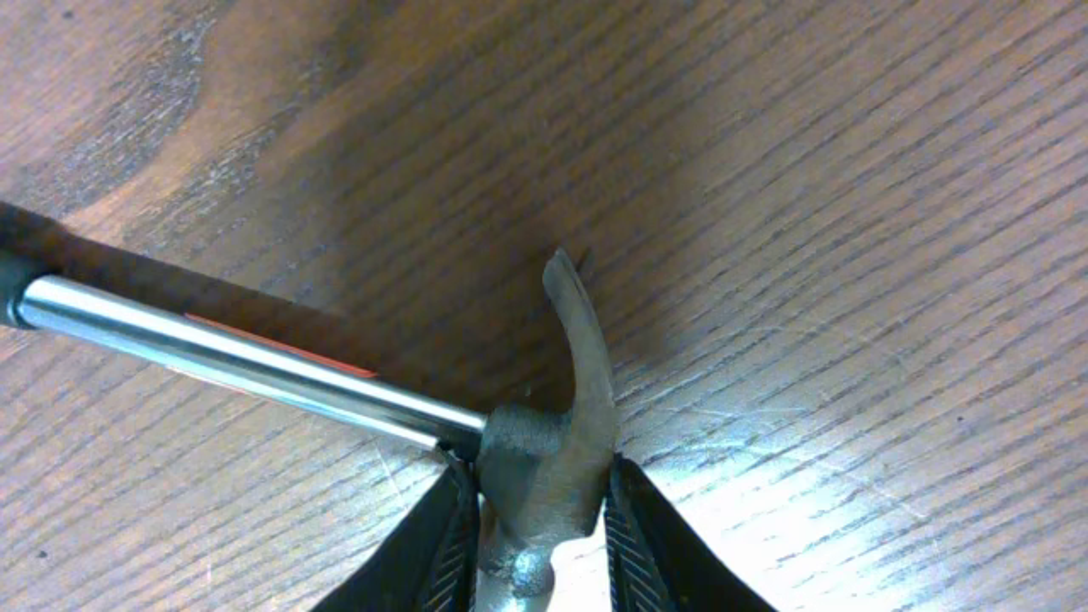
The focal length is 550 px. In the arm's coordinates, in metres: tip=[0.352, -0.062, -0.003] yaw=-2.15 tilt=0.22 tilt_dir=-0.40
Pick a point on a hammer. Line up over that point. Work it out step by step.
Hammer: at (500, 558)
Going straight down, the gripper lands at: (537, 505)
Offset right in the image ≈ -0.006 m
Offset up in the image ≈ -0.007 m
Image right, in the arm's axes = (cos(yaw), sin(yaw)) = (cos(-2.15), sin(-2.15)) = (-0.547, -0.837)
Image up, in the arm's axes = (-sin(yaw), cos(yaw)) = (0.837, -0.547)
Move = offset right * image right + offset up * image up = -0.006 * (-0.547, -0.837) + (-0.007) * (0.837, -0.547) = (-0.003, 0.009) m
Goal = tip + move = (0.352, -0.062) + (-0.003, 0.009) = (0.349, -0.053) m
Distance to move = sqrt((-0.003)^2 + 0.009^2) = 0.009 m
Lined up already (within 0.02 m)? 0.009 < 0.02, so yes
